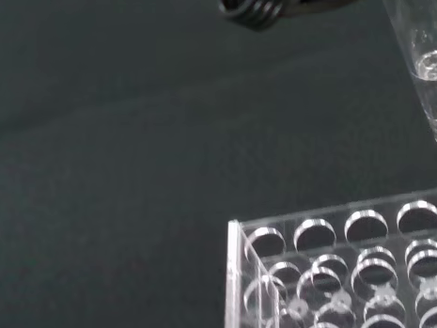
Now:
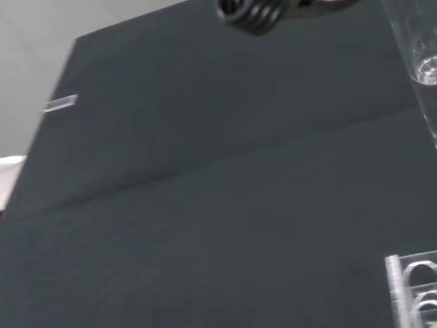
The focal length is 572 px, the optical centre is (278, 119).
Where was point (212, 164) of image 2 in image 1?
[77, 113]
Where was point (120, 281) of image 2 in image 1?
out of view
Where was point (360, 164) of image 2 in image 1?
[240, 118]
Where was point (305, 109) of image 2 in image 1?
[191, 54]
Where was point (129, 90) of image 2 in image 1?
[0, 27]
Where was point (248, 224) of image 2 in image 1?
[105, 182]
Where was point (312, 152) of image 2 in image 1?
[190, 103]
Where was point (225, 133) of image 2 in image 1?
[97, 79]
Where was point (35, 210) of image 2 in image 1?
out of view
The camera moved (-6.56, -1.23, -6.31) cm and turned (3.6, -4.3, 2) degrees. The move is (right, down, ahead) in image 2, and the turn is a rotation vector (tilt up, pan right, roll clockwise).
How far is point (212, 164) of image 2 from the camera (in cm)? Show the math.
In image 1: (77, 113)
Lens distortion: small
Without the rotation = (77, 113) rotated by (-3.6, 4.3, -2) degrees = (124, 155)
Parallax in x = 124 - 212 = -88 px
Pixels from centre = 124 - 278 = -154 px
Depth = (focal length * move right - pixels from centre * move ahead) / parallax = (572 * (-6.56) - (-154) * (-6.31)) / (-88) = (-3752.32 - 971.74) / (-88) = -4724.06 / (-88) = 53.7 cm
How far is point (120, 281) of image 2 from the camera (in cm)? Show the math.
In image 1: out of view, so can't triangulate
Depth by eye ≈ 48.3 cm
